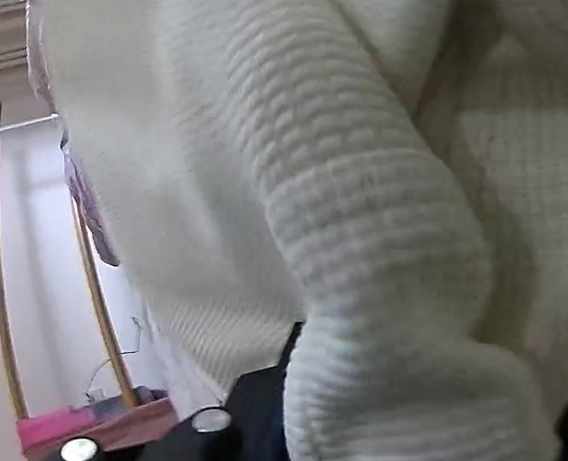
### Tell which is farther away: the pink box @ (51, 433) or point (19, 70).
Point (19, 70) is more distant.

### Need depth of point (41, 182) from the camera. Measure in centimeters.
Its depth is about 257.5 cm.

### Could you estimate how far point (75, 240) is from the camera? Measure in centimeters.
Close to 238.5 cm.

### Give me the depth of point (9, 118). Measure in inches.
108.5 in or so.

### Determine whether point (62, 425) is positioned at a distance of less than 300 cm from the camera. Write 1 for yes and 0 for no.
1

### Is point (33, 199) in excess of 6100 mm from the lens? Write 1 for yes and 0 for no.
0

